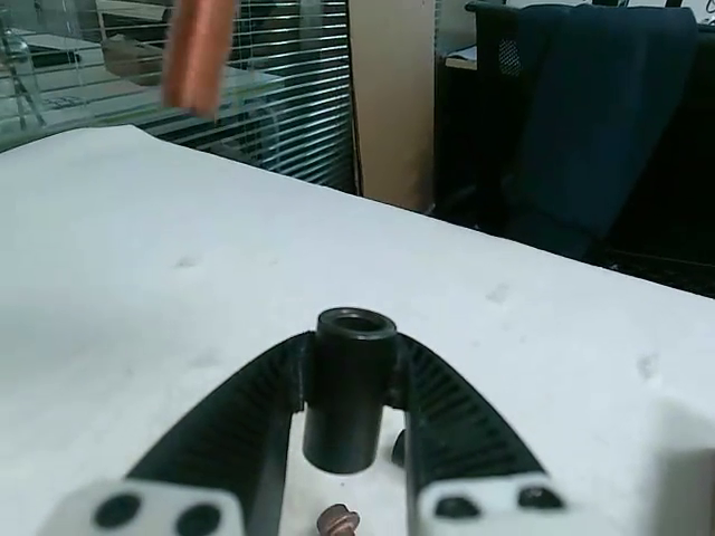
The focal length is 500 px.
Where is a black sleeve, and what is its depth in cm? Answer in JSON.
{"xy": [348, 414], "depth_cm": 11.8}
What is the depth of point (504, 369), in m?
0.304
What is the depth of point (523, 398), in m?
0.284
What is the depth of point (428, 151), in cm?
141.1
